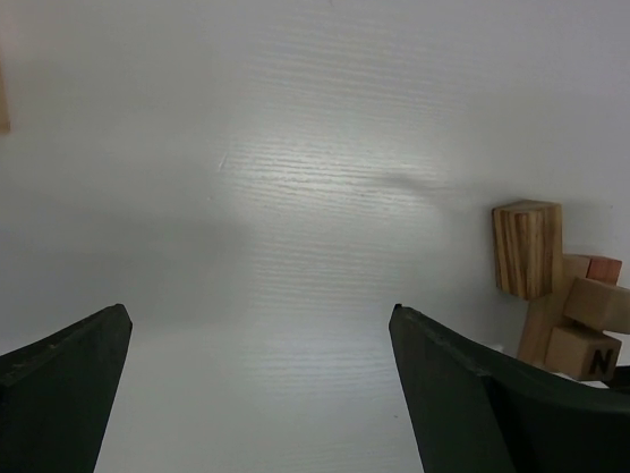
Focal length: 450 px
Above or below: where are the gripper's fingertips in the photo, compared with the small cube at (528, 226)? Below.
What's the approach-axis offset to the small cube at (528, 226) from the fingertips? ~113 millimetres.
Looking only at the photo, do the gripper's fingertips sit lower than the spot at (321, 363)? No.
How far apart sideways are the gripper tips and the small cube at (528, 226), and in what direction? Right by 167 millimetres.
